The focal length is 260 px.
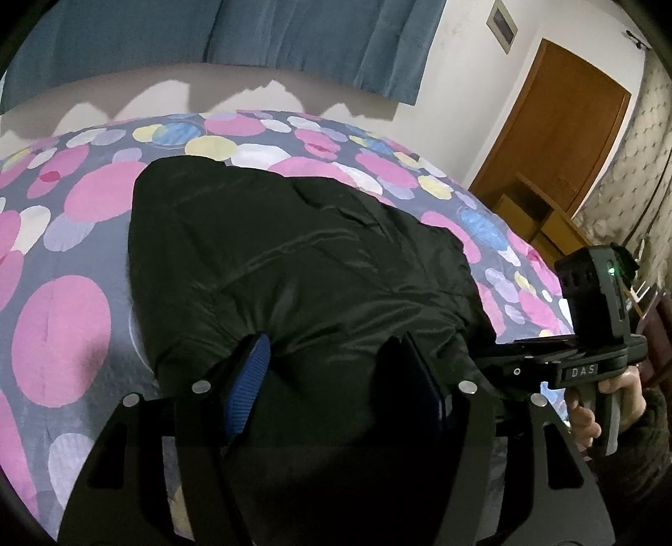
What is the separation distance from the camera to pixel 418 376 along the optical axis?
3.50 inches

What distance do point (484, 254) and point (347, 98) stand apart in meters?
0.787

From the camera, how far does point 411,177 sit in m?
0.615

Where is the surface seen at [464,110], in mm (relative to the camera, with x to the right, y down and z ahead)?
(769, -967, 1199)

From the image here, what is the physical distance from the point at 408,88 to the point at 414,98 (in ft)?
0.245

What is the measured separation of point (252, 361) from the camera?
8.7cm

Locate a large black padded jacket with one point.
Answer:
(293, 269)

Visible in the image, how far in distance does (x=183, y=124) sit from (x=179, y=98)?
0.228 meters

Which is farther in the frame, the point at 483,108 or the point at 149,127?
the point at 483,108

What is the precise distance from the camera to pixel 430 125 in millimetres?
1178

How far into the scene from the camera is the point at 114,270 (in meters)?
0.188

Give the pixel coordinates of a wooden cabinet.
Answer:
(542, 219)

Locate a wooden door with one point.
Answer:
[558,125]

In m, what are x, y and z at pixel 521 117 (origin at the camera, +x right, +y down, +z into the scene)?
(1.382, -1.156, 1.319)

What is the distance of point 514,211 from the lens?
4.249 ft

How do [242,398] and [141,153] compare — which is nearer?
[242,398]

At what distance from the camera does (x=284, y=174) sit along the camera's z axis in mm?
413

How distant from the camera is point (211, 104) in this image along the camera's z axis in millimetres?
602

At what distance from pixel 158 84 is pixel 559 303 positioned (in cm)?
118.2

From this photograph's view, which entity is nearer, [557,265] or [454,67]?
[557,265]
